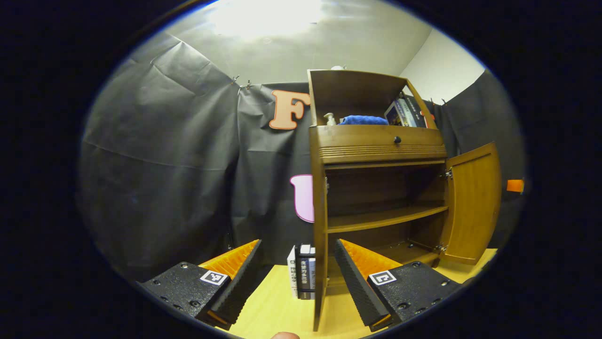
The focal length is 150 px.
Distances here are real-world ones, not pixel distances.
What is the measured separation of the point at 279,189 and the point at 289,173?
11.2cm

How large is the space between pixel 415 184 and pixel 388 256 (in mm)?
455

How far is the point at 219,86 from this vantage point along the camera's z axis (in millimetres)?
598

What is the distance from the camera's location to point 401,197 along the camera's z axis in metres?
0.678

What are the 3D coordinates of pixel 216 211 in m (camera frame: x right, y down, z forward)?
(-0.320, 0.171, 0.494)

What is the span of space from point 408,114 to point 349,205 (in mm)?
602

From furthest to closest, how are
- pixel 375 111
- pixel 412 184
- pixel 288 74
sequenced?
pixel 288 74 > pixel 375 111 > pixel 412 184

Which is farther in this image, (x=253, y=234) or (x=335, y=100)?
(x=335, y=100)

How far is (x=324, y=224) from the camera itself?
0.395 metres

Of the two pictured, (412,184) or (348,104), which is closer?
(412,184)

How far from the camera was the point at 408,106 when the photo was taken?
1.758 feet

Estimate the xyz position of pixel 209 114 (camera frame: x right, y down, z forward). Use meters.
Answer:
(-0.395, -0.286, 0.523)

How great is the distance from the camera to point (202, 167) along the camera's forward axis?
458 millimetres

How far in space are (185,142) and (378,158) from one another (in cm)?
64.4

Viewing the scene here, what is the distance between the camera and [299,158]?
79.2 cm

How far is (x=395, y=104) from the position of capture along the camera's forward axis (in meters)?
0.579

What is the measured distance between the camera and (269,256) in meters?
0.690

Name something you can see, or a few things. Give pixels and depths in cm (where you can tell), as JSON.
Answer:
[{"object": "blue cloth", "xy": [363, 120], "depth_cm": 47.0}, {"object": "small bottle", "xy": [330, 119], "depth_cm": 65.9}, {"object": "table", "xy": [277, 310]}, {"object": "wooden shoe cabinet", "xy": [381, 146], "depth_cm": 42.1}]
